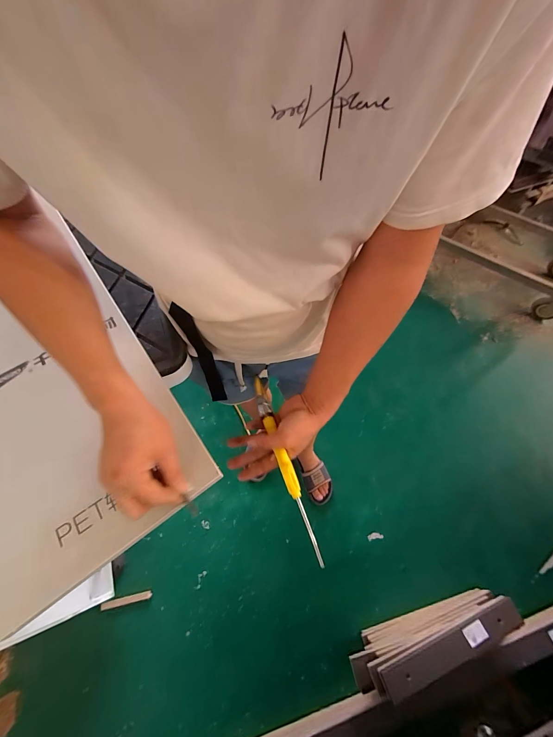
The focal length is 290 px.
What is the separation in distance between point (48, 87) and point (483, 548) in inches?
63.96

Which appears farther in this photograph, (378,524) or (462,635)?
(378,524)

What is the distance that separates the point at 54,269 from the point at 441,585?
1.443 meters

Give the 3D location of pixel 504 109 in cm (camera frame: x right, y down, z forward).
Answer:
(16.9, -19.2, 21.2)

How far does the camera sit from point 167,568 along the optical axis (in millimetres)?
1066

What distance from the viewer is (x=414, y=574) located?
1.076 metres

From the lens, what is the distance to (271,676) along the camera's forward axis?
934mm

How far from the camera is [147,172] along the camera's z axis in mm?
220

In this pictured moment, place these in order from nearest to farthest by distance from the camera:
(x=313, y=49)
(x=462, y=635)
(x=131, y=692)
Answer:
1. (x=313, y=49)
2. (x=462, y=635)
3. (x=131, y=692)

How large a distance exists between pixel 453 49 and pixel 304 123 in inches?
3.43

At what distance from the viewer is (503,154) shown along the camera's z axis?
0.248 metres

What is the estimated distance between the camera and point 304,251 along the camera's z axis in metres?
0.299

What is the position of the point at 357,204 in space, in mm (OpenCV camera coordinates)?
(67, -135, 237)

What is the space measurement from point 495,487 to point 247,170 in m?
1.651

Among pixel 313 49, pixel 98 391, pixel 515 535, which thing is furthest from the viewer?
pixel 515 535

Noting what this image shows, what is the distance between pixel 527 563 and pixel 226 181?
1601 mm

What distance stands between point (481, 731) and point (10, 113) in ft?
5.494

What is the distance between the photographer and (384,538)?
3.715 feet

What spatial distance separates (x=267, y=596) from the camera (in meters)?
1.031

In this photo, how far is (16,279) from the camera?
297 mm

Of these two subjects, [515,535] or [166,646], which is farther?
[515,535]

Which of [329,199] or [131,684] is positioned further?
[131,684]

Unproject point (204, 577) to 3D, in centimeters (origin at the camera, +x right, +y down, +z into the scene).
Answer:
(-26.6, 77.4, 106.3)
